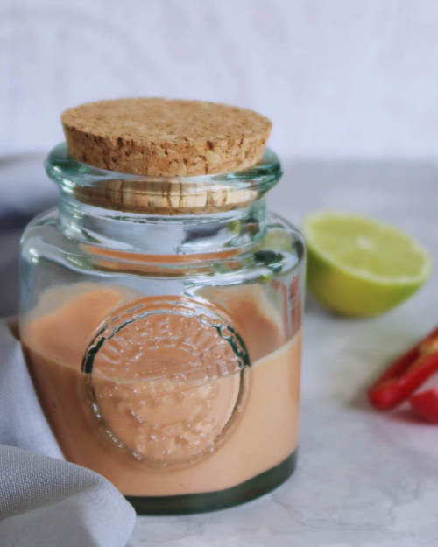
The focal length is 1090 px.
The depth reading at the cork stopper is thirty centimetres.
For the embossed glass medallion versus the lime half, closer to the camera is the embossed glass medallion.
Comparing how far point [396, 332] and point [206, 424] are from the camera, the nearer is point [206, 424].
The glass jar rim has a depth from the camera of thirty centimetres.
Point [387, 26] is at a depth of fifty-five centimetres.
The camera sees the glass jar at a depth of thirty-two centimetres.
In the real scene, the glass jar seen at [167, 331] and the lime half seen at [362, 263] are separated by nineteen centimetres, point to point.
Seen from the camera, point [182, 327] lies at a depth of thirty-two centimetres.
